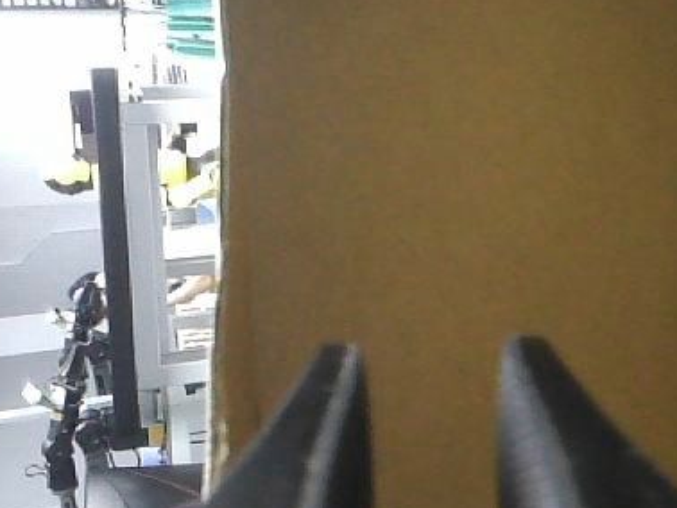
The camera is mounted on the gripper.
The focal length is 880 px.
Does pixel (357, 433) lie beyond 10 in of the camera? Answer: no
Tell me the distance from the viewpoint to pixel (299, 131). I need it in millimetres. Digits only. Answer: 223
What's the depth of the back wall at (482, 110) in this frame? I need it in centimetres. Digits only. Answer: 23.9
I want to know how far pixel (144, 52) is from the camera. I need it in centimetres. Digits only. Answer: 361.3
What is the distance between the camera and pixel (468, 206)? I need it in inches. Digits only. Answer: 9.4
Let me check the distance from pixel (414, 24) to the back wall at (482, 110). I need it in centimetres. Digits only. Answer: 3.0
